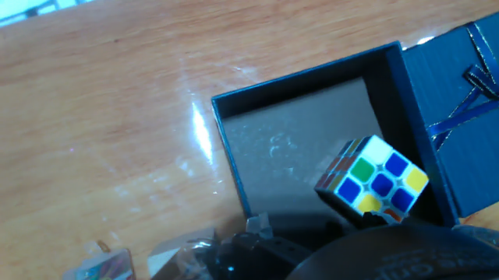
In the real scene, the multicoloured puzzle cube located at (371, 180) and the gift box located at (453, 68) are separated by 131 mm, point to point.
For the multicoloured puzzle cube located at (371, 180), the width is 72 mm.
From the viewpoint of this photo, the multicoloured puzzle cube located at (371, 180) is 266 mm away.
The range from the camera to the gift box located at (453, 68) is 307 mm.
